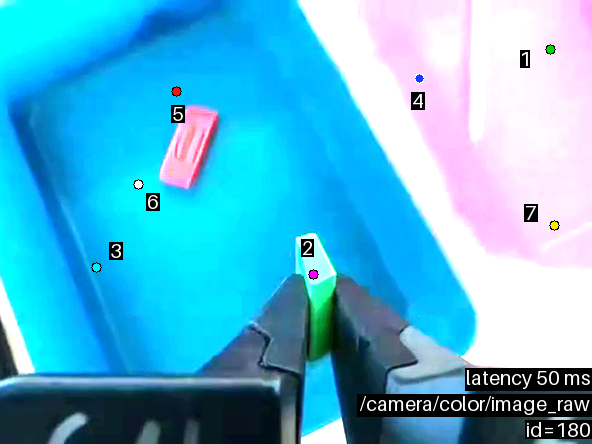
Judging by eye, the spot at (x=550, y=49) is 26 centimetres from the camera.
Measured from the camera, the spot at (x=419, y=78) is 26 centimetres away.
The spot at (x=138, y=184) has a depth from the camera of 25 centimetres.
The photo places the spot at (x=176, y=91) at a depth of 26 centimetres.
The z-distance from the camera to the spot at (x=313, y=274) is 9 centimetres.
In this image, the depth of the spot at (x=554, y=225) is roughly 24 centimetres.
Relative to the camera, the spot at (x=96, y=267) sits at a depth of 24 centimetres.
